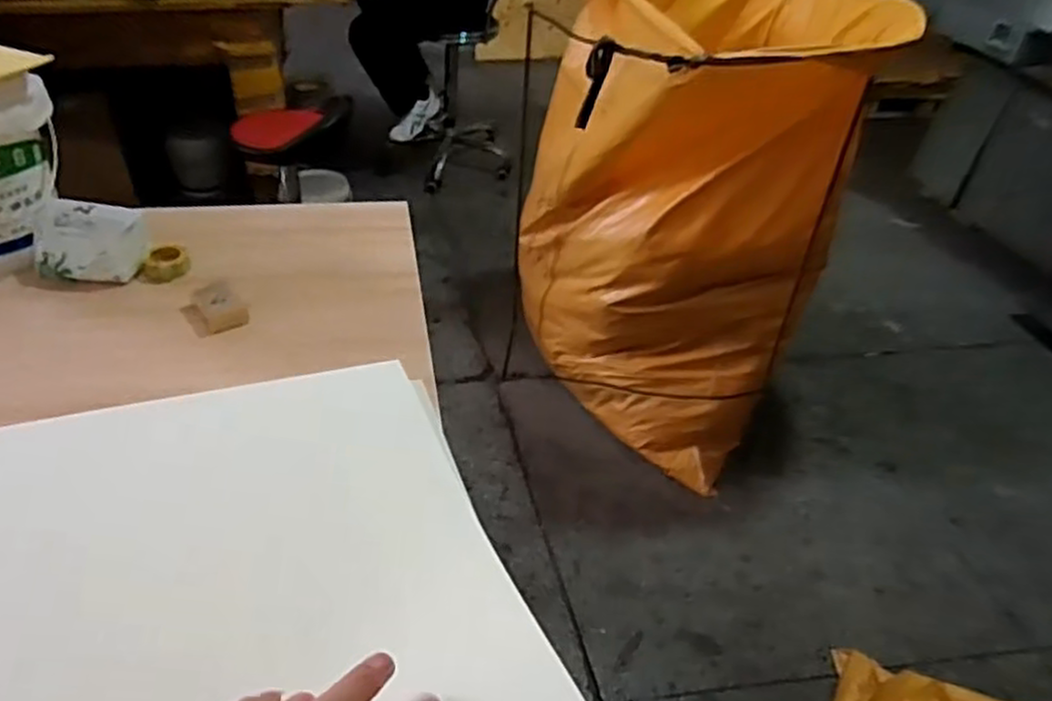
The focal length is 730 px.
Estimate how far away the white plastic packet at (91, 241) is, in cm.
105.5
